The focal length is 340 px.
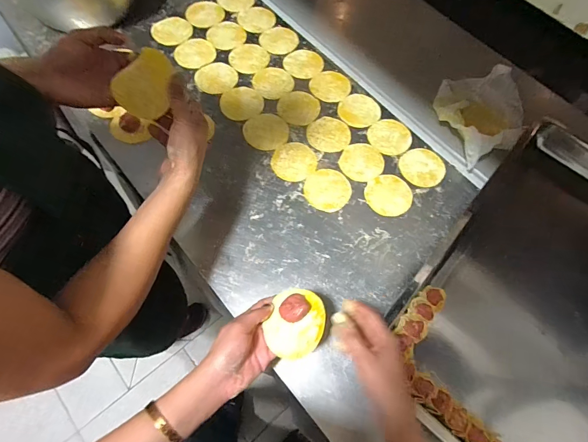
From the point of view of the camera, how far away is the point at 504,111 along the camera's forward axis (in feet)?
2.244

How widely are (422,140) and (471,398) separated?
835 millimetres

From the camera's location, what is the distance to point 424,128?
69.0 cm

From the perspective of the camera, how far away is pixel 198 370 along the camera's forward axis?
1.221ft

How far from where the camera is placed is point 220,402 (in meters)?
0.372

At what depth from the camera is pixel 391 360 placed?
37.3 centimetres

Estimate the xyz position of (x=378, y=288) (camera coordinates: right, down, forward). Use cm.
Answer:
(13.4, 10.6, 54.4)

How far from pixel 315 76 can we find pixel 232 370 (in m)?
0.592

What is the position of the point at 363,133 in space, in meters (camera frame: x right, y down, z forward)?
(0.135, -0.170, 0.672)

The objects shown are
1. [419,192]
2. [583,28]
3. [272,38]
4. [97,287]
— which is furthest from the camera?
[272,38]

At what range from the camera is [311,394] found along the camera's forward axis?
0.478m

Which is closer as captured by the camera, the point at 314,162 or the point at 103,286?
the point at 103,286

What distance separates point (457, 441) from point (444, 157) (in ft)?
1.538

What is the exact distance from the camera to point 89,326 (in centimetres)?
32.2

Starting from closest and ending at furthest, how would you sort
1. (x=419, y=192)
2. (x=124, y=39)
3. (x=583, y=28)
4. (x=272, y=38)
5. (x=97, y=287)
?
(x=97, y=287) < (x=583, y=28) < (x=124, y=39) < (x=419, y=192) < (x=272, y=38)

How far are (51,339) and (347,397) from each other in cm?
36.7

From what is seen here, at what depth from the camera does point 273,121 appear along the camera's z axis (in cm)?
66.9

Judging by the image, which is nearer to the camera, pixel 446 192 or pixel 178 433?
pixel 178 433

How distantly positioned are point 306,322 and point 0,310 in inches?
11.69

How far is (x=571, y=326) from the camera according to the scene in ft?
2.018

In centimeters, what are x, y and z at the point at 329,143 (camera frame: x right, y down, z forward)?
(6.8, -14.8, 65.8)

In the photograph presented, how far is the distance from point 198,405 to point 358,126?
543 mm
